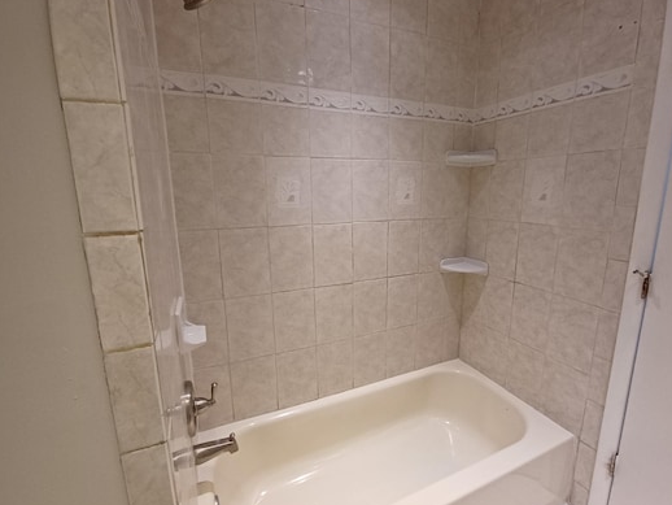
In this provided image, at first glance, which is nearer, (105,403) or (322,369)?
(105,403)

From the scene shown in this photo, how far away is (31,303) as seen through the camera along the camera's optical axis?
435 mm

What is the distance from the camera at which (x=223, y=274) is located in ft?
4.48

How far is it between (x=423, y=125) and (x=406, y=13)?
47 cm

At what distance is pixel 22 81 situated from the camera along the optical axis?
15.7 inches

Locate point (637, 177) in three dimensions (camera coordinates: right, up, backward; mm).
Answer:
(1004, 249, -1012)

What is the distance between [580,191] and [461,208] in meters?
0.60

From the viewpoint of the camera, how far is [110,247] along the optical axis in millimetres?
446

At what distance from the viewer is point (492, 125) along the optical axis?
5.16 ft

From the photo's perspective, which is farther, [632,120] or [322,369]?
[322,369]

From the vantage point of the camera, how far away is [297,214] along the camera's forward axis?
143cm

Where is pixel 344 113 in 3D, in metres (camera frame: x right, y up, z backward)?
(0.05, 0.59, -1.42)

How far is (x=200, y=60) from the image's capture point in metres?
1.22

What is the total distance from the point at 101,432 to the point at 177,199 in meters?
0.92

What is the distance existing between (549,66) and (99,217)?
161 centimetres

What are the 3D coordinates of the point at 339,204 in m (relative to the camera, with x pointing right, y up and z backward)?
(0.02, 0.21, -1.48)

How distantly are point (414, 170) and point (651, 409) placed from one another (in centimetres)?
129

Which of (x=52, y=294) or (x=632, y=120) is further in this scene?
(x=632, y=120)

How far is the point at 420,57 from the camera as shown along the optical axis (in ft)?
4.98

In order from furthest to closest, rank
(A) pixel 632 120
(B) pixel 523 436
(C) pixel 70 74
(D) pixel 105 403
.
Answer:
(B) pixel 523 436 → (A) pixel 632 120 → (D) pixel 105 403 → (C) pixel 70 74

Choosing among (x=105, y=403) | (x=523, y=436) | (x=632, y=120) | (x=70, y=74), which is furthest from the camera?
(x=523, y=436)

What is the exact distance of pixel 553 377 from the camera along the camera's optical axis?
4.46 ft

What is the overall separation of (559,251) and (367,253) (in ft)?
2.69
